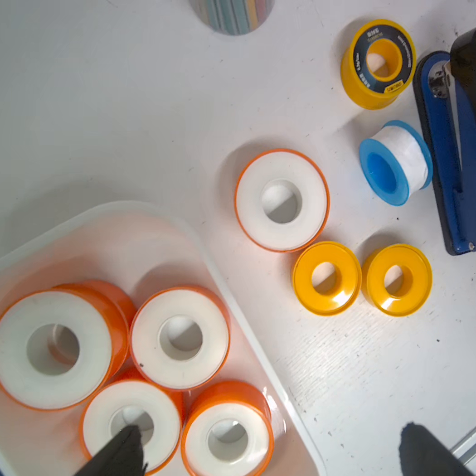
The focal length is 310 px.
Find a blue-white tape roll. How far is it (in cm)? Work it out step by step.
Location: (393, 153)
Edges: (375, 134), (417, 190)
Apparent span = sqrt((417 - 375)^2 + (190 - 134)^2) = 70 px
Physical span: about 4.7 cm
Depth = focal length * physical span / apparent span = 310 * 4.7 / 70 = 20.8 cm
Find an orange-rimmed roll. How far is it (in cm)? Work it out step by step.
Location: (227, 439)
Edges: (181, 442), (272, 429)
Apparent span = sqrt((272 - 181)^2 + (442 - 429)^2) = 92 px
Physical span: about 6.8 cm
Depth = focal length * physical span / apparent span = 310 * 6.8 / 92 = 22.9 cm
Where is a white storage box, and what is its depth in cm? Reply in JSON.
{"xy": [121, 244], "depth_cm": 22.8}
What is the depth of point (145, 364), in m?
0.22
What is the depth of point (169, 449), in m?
0.23
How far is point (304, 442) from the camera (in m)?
0.20
